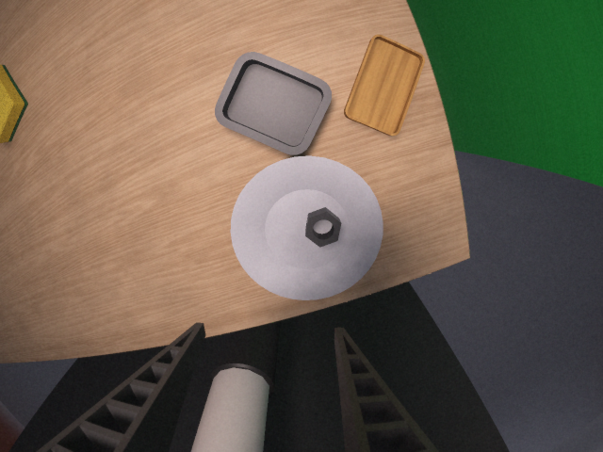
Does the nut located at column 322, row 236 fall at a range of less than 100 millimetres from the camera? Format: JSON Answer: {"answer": false}
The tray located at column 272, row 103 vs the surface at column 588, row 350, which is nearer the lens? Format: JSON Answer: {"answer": "tray located at column 272, row 103"}
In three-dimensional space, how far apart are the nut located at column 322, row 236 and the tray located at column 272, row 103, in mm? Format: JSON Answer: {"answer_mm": 140}
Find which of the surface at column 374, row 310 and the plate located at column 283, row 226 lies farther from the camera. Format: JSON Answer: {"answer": "surface at column 374, row 310"}
